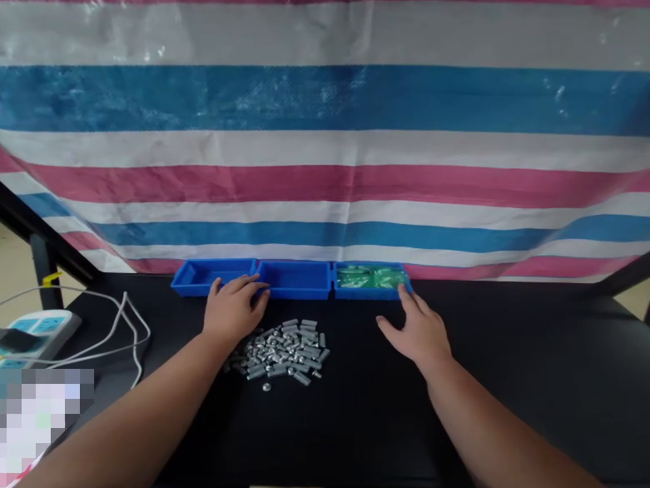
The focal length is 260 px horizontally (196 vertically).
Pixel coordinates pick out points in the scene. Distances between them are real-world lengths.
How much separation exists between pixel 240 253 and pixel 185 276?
0.423 ft

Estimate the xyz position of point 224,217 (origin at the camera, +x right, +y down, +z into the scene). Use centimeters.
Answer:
(-16.8, -5.8, 43.8)

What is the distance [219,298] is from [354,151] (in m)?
0.358

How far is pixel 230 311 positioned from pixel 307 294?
141 mm

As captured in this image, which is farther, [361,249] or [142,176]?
[361,249]

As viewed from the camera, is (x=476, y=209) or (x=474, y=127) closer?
(x=474, y=127)

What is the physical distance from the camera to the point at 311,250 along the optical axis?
20.46 inches

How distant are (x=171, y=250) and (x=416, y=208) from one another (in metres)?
0.475

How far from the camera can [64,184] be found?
0.376m

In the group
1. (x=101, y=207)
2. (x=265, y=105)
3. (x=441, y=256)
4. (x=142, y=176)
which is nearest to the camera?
(x=265, y=105)

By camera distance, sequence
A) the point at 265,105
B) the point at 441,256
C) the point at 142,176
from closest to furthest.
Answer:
the point at 265,105 → the point at 142,176 → the point at 441,256

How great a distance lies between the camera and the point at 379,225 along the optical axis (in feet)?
1.517

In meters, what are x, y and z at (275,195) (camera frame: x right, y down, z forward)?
(-0.075, -0.098, 0.402)

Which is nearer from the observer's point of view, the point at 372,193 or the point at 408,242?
the point at 372,193

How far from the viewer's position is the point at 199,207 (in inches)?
16.41

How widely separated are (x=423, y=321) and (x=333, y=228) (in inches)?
10.06

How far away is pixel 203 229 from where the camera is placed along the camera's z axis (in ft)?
1.535

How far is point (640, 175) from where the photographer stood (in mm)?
395

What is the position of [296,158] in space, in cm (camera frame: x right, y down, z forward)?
(-3.7, -14.7, 34.7)

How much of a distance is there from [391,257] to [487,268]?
23.6 cm

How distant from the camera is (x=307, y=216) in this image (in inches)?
17.33

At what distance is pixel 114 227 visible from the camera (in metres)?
0.466

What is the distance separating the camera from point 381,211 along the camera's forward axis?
0.433 m
